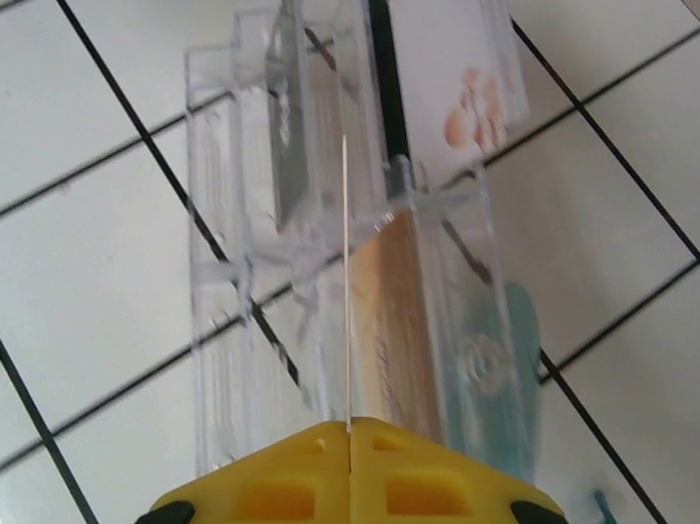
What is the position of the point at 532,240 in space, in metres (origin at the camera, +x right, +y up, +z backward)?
(0.089, 0.011, -0.251)

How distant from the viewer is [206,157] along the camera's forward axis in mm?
242

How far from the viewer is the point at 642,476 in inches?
9.05

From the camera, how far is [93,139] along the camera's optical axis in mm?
240

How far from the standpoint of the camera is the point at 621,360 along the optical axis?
0.24 meters

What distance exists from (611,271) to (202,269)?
19.6 cm

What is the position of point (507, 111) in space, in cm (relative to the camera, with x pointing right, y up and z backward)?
(4.1, 3.9, -13.4)

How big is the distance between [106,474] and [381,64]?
0.19 m

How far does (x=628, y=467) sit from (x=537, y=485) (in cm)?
4.5

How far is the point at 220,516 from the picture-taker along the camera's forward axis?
61 mm

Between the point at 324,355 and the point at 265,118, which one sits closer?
the point at 324,355

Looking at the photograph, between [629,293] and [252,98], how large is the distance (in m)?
0.21

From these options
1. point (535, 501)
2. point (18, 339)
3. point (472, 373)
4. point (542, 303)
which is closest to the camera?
point (535, 501)

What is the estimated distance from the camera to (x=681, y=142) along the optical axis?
273 millimetres

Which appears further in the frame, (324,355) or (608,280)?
(608,280)

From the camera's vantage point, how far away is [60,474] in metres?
0.20

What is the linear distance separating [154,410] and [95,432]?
0.03 metres

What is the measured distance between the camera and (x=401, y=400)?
145 millimetres

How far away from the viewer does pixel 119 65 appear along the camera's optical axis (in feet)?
0.82

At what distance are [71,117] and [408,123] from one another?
17.3cm

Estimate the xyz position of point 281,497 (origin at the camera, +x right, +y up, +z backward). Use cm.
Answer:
(-1.0, -3.3, -7.0)

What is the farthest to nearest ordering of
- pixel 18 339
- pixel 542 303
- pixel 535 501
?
pixel 542 303
pixel 18 339
pixel 535 501

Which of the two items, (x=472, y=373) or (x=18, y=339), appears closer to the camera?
(x=472, y=373)
